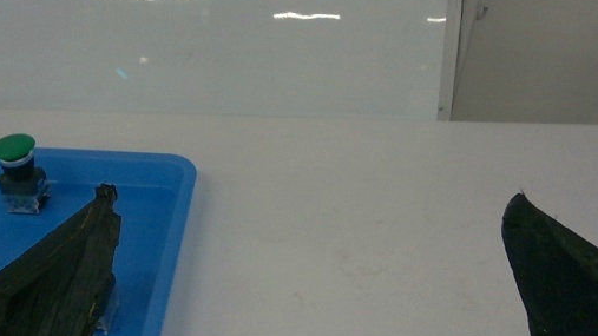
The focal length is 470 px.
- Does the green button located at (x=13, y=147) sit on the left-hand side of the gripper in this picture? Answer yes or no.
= yes
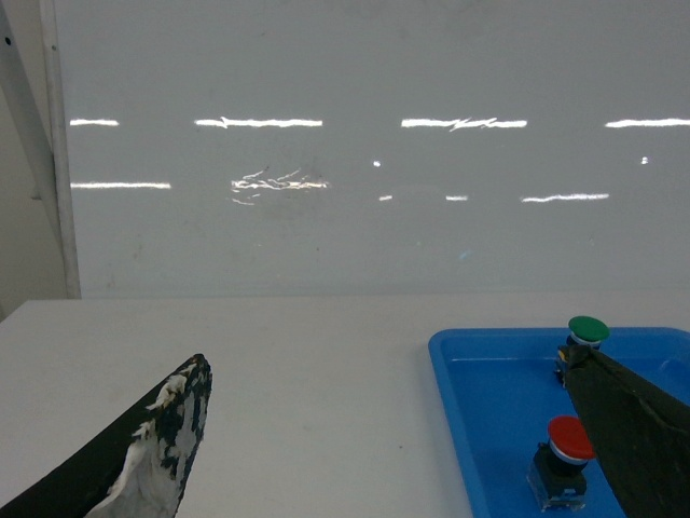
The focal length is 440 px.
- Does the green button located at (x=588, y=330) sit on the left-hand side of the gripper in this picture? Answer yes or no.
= no
